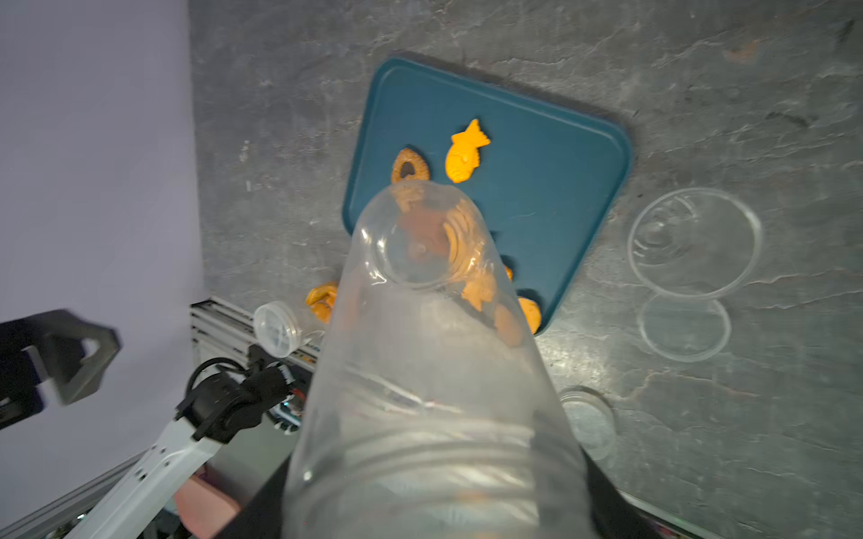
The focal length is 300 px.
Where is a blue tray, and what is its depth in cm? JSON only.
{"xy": [555, 161], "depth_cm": 30.8}
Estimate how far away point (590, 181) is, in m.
0.297
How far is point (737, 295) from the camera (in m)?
0.263
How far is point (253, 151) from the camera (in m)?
0.518
